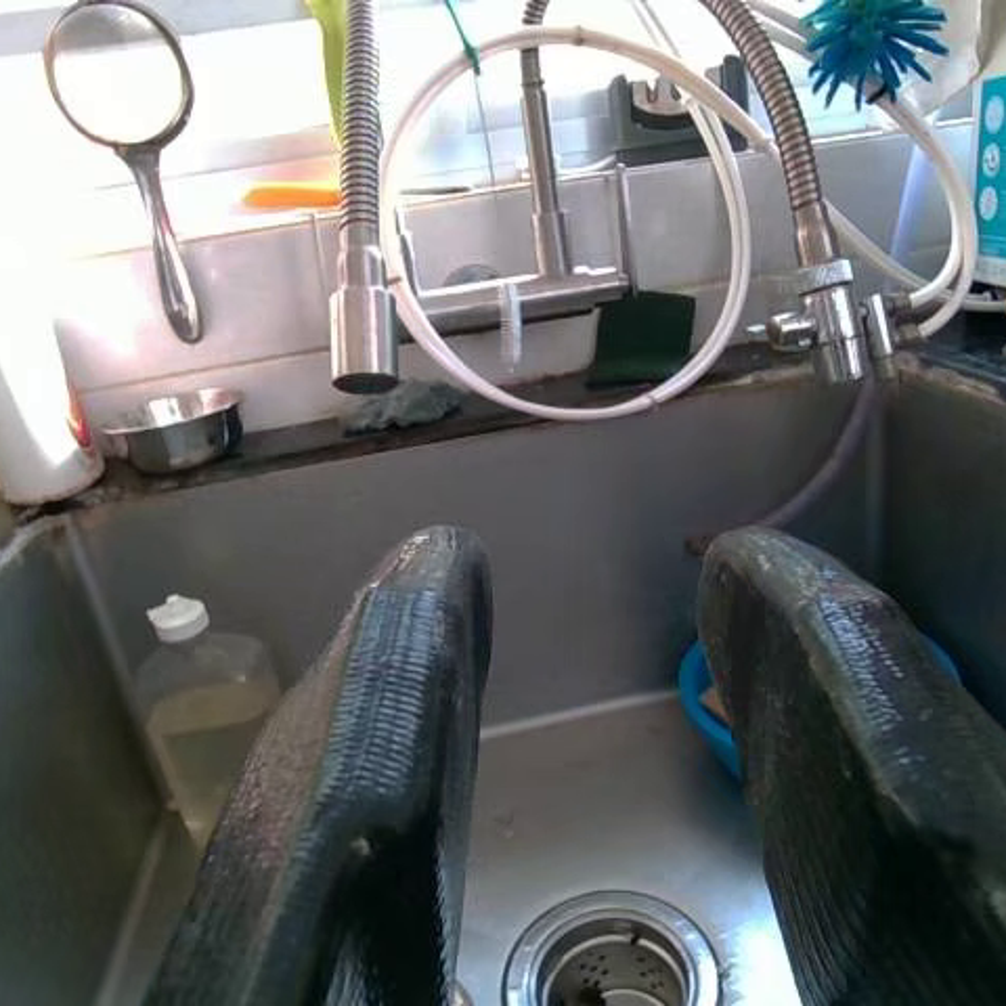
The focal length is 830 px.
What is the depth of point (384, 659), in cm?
6.6
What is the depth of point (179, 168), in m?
0.527
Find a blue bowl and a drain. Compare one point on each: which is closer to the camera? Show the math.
Blue bowl: pixel (705, 717), depth ≈ 49.4 cm
Drain: pixel (610, 948), depth ≈ 43.4 cm
Depths: 43.4 < 49.4
Closer: drain
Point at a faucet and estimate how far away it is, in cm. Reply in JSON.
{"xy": [826, 323], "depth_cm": 35.7}
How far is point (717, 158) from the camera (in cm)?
54.2
